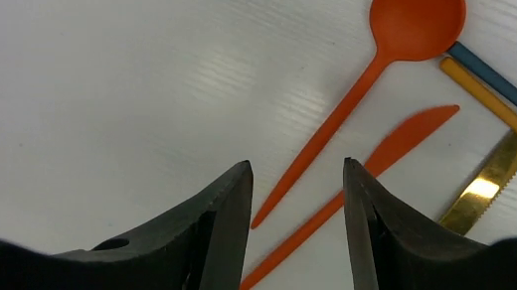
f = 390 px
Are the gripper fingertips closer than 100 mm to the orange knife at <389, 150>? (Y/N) Y
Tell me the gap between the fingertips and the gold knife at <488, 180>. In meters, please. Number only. 0.107
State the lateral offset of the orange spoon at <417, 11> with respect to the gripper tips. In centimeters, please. right by 5.2
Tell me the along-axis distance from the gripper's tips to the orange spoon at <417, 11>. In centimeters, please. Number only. 6.6
